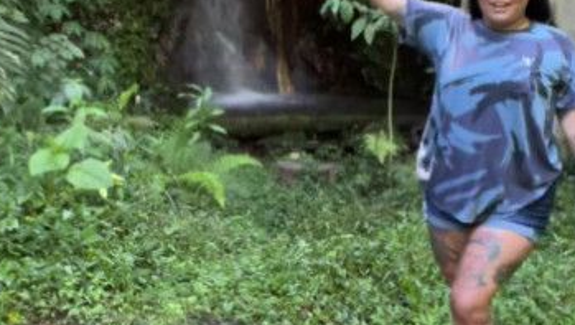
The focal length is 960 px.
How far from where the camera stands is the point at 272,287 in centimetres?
480

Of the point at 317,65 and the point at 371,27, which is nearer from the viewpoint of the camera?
the point at 371,27

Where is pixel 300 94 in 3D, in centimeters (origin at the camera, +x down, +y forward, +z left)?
(-78, 1117, -16)

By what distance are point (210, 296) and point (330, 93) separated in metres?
6.85

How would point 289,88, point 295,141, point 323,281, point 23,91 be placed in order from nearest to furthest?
point 323,281
point 23,91
point 295,141
point 289,88

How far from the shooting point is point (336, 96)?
11.1m

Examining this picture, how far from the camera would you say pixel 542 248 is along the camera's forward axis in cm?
540

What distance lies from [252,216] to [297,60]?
5507 mm

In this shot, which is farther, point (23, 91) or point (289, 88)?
point (289, 88)

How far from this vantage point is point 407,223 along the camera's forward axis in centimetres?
578

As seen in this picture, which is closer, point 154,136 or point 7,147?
point 7,147

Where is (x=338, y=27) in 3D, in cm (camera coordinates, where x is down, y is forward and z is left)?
(-158, 1125, -60)

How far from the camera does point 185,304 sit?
451 centimetres

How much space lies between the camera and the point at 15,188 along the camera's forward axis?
5181 mm

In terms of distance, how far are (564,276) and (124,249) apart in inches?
87.4

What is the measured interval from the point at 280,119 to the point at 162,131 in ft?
6.59

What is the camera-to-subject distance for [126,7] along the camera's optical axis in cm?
954

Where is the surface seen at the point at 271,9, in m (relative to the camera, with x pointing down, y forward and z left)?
(-1.81, 11.32, 0.19)

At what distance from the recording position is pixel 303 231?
234 inches

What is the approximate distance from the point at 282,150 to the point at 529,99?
5.79 metres

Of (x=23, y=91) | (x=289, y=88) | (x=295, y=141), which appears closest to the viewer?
(x=23, y=91)

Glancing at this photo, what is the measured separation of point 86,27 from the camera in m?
9.00

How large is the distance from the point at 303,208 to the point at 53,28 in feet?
11.3
